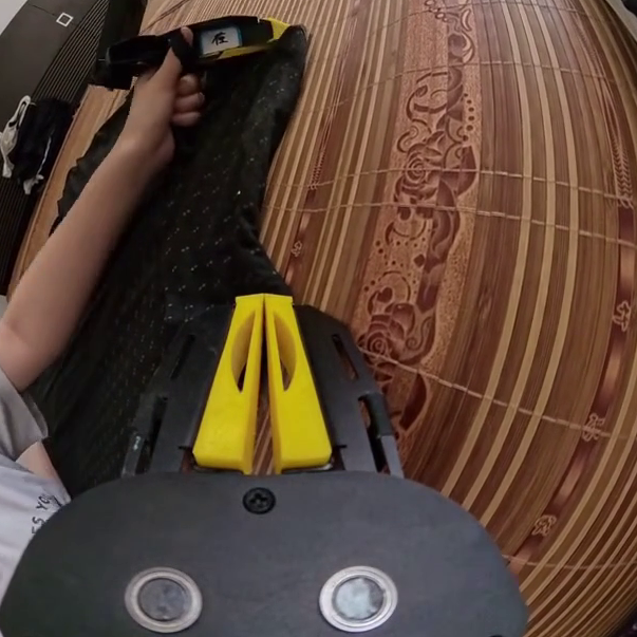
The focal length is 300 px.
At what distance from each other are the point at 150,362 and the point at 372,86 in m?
0.340

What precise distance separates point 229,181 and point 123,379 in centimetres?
27.4

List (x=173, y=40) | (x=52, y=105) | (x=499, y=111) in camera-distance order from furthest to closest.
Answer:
(x=52, y=105)
(x=173, y=40)
(x=499, y=111)

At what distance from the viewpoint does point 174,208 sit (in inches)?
11.29

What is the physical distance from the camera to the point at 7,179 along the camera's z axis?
844 mm

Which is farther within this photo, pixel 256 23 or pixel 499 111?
pixel 256 23

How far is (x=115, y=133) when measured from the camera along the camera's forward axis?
1.443 feet

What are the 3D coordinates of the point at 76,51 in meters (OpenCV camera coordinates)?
(-1.330, -1.472, 0.814)

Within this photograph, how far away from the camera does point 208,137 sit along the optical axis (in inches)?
10.63

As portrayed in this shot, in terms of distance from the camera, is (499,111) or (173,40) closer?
(499,111)

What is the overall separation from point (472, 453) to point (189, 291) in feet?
0.831

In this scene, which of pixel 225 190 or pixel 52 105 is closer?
pixel 225 190

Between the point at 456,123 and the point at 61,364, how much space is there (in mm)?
656

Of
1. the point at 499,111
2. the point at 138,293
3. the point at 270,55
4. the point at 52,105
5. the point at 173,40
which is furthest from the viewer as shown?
the point at 52,105

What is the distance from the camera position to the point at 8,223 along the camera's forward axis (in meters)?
0.951

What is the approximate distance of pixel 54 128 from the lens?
28.31 inches

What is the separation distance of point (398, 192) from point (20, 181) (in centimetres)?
141.2

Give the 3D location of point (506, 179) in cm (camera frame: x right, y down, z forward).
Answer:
(10.4, -6.8, 13.2)

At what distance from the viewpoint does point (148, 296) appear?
30.6 centimetres

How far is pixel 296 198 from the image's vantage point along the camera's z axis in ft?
0.745

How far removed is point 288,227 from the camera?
0.230 metres

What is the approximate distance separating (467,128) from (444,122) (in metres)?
0.016

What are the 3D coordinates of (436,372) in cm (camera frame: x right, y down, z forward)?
(6.0, 2.8, 14.7)
